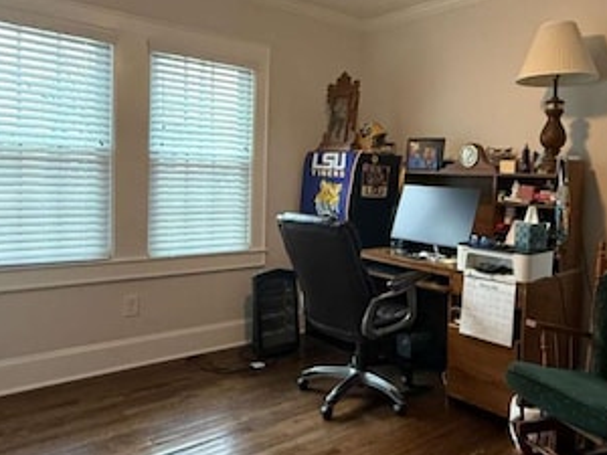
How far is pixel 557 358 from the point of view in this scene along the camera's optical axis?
2523 mm

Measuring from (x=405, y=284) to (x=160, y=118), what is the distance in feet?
6.37

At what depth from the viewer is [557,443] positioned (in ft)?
7.23

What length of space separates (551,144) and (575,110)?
31cm

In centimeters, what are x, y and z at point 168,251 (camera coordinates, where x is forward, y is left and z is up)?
(379, 86, -15)

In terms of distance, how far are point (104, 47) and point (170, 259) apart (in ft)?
4.52

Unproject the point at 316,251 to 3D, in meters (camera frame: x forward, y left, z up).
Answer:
(2.82, -0.09, -0.12)

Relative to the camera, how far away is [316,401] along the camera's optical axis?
3095 millimetres

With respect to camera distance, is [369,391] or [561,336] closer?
[561,336]

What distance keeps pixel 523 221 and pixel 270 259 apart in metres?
2.02

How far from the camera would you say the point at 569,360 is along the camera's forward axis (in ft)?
8.78

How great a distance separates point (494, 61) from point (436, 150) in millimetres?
703

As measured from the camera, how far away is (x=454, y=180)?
3693mm

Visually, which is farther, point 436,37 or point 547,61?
point 436,37

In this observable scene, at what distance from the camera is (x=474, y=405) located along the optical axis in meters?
2.88

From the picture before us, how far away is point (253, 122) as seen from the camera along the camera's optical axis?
13.2ft

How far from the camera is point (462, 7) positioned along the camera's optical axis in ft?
11.8

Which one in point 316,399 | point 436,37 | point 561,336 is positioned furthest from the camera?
point 436,37

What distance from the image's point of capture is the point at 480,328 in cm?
275

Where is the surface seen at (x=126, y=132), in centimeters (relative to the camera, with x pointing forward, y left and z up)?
(353, 106, 60)

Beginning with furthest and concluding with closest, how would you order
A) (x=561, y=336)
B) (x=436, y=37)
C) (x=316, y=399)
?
(x=436, y=37) → (x=316, y=399) → (x=561, y=336)

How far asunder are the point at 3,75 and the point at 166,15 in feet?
3.33

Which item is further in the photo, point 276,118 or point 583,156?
point 276,118
